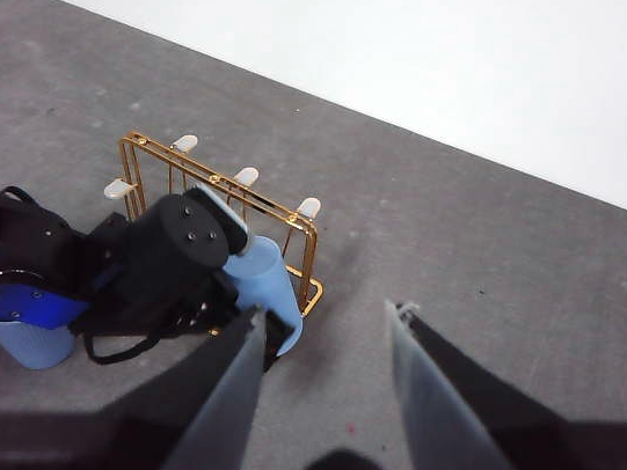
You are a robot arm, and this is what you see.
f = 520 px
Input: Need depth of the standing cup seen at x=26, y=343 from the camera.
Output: 19.3 inches
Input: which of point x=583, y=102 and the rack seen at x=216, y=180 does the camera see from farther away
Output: Point x=583, y=102
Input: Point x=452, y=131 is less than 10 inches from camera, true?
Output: No
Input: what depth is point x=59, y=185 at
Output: 27.5 inches
